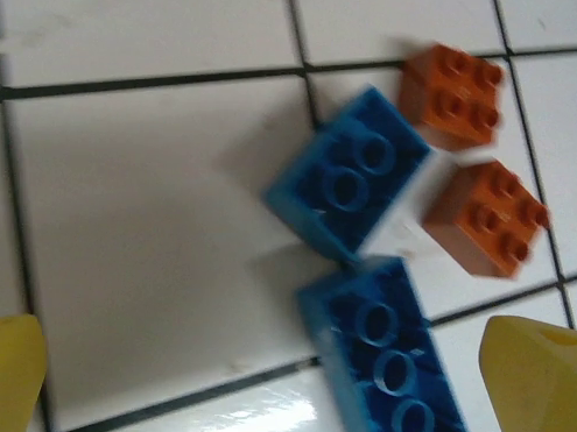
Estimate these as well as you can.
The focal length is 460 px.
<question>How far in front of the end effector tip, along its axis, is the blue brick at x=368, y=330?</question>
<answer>3.7 cm.</answer>
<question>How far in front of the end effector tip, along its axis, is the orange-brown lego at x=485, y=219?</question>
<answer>6.7 cm.</answer>
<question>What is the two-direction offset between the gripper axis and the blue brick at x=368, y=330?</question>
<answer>Right by 3.4 cm and down by 3.5 cm.</answer>
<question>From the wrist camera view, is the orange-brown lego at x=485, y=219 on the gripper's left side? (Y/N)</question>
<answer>N.</answer>
